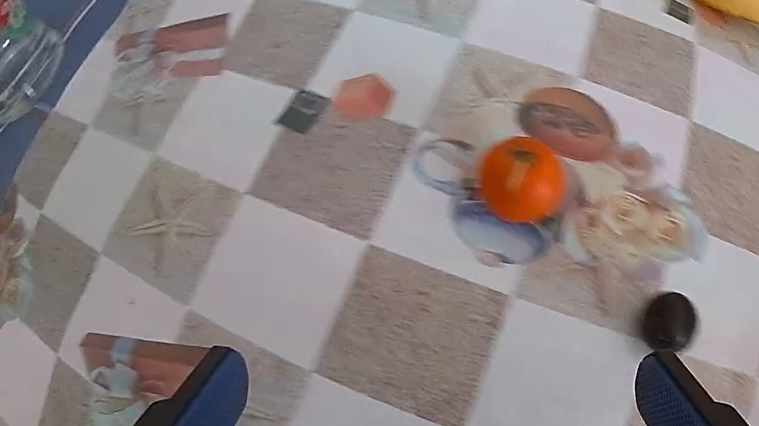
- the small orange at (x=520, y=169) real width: 3.6 cm
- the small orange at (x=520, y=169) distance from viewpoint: 18.2 cm
